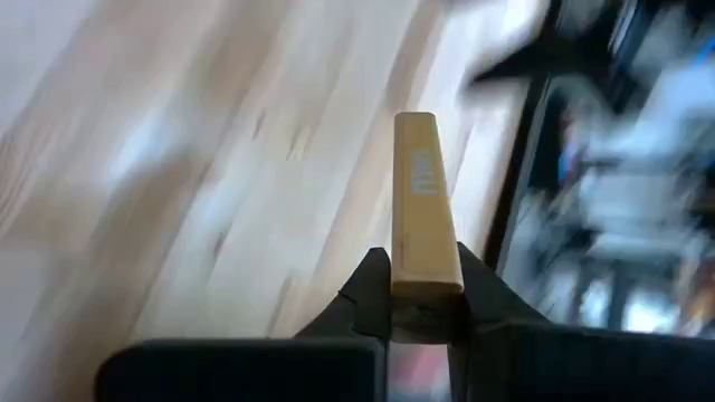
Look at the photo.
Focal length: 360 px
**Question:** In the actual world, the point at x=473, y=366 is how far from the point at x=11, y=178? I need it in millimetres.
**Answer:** ~191 mm

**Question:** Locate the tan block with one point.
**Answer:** x=425, y=212

